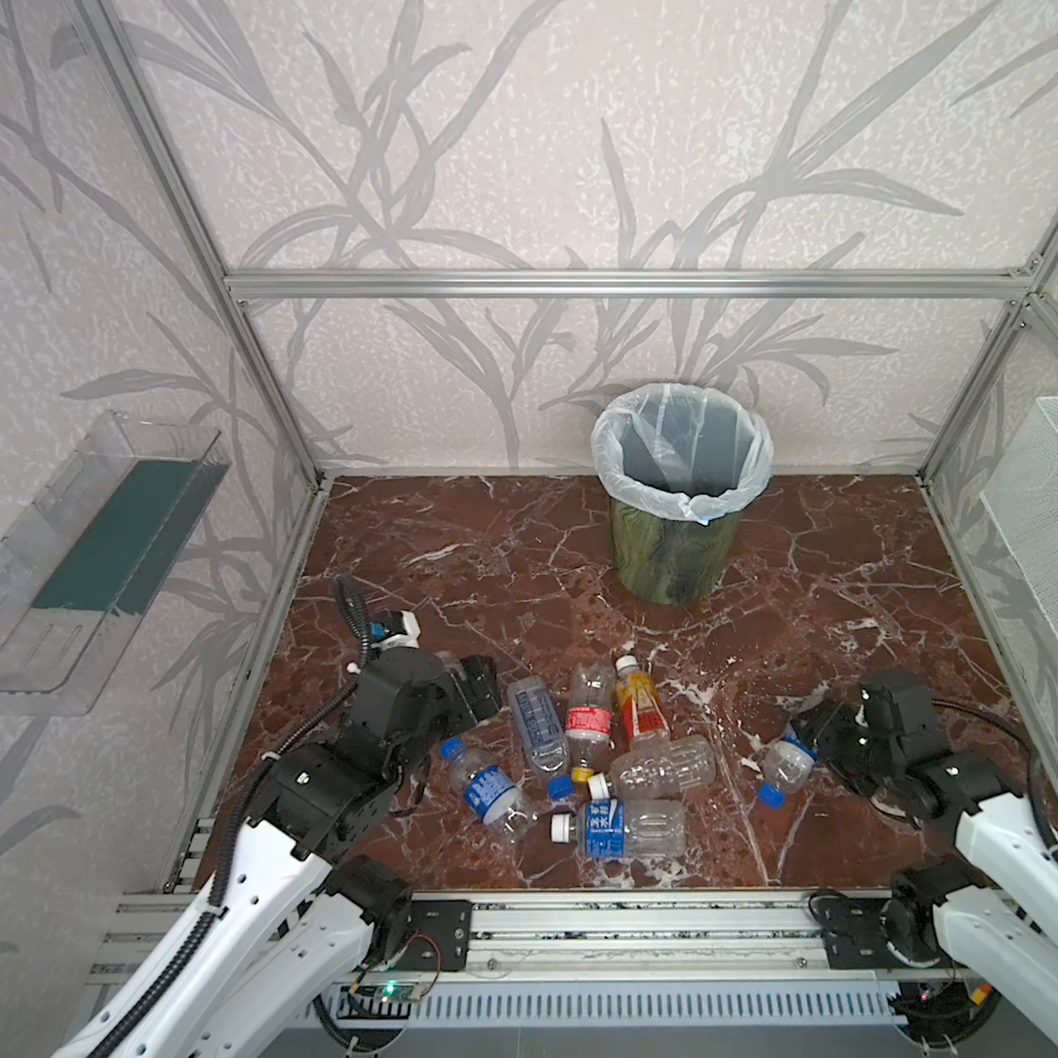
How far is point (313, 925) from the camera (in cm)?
60.8
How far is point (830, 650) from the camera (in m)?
0.999
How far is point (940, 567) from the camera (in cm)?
110.8
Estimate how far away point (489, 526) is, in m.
1.165
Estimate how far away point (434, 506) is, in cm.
119.6
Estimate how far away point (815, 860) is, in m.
0.807
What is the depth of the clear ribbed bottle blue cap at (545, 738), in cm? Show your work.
Real size ≈ 17.4 cm
Edge pixels: (527, 675), (563, 800)
Apparent size = √((563 − 527)² + (800 − 675)²) = 130 px
Focal length ≈ 650 px
Distance from the camera = focal length × real size / apparent size = 650 × 17.4 / 130 = 87.0 cm
